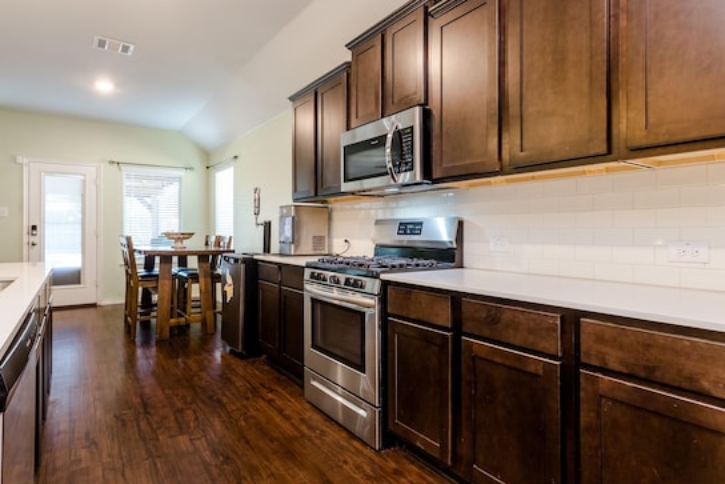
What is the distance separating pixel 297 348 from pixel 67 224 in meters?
4.74

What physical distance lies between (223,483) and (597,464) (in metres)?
1.51

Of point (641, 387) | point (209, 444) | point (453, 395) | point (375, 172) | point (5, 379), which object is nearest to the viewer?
point (5, 379)

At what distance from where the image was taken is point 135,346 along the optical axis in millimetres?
3952

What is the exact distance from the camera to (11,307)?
4.03 ft

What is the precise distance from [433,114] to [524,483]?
1.75m

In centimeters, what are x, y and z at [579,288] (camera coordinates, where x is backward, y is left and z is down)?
(-171, -86, 18)

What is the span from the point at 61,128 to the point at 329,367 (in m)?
5.64

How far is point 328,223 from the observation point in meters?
3.87

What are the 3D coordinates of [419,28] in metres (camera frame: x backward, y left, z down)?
(-2.33, -0.31, -1.20)

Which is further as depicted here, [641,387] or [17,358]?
[641,387]

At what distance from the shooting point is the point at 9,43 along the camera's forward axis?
3464 mm

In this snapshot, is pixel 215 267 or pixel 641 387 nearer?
pixel 641 387

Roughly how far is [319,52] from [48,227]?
15.7 ft

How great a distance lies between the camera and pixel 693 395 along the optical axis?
1.19m

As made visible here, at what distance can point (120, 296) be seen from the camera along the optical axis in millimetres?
6097

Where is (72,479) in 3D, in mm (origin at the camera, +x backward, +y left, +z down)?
(-1864, 1330, 1085)

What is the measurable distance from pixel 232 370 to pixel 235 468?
1407mm

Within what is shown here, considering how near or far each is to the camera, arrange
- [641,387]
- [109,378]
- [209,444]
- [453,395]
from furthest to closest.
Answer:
[109,378], [209,444], [453,395], [641,387]

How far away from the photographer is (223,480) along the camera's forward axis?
1.90 meters

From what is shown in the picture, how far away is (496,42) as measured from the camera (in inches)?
77.1

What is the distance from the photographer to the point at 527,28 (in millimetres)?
1842

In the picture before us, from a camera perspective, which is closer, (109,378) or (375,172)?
(375,172)
